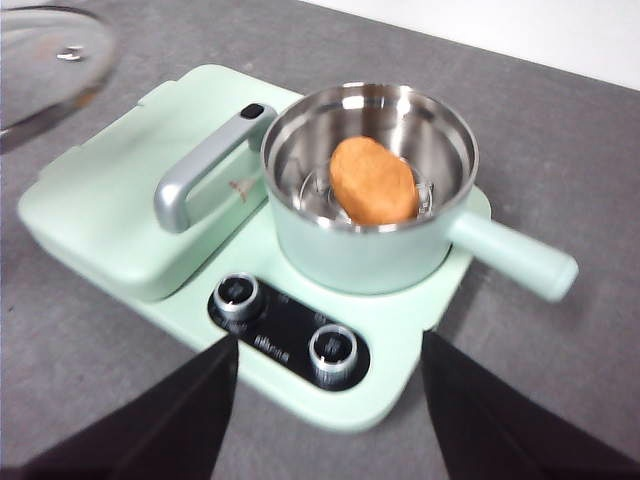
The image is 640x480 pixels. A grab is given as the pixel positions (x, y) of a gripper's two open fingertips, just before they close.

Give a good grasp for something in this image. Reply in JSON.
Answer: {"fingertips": [[215, 267], [267, 341]]}

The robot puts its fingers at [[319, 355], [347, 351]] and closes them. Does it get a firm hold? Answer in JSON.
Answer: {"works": false, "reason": "too_narrow"}

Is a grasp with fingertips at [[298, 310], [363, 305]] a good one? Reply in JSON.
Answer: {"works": false, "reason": "misses"}

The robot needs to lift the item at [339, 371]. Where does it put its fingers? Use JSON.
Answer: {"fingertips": [[296, 357], [372, 355]]}

